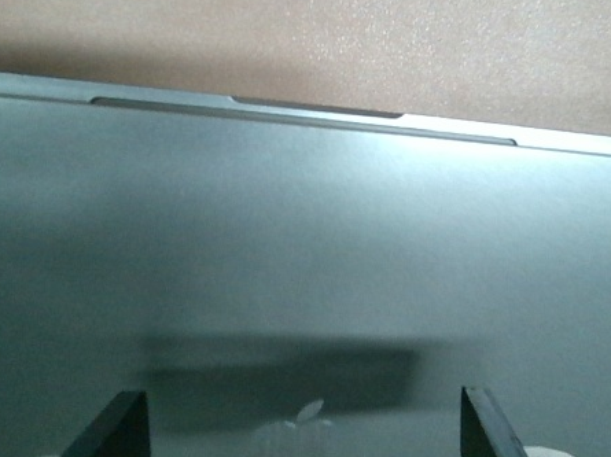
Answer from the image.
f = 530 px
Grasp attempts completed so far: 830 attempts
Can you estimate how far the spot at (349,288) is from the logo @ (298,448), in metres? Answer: Around 0.063 metres
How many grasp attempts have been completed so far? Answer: A total of 830 grasp attempts have been completed so far.
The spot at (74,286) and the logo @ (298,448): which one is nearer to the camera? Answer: The spot at (74,286)
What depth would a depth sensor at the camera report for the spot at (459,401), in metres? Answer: Around 0.190 metres
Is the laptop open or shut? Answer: The laptop is shut.
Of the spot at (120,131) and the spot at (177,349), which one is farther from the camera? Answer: The spot at (177,349)
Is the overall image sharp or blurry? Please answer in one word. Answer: Blurry
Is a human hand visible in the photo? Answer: No, none is visible.
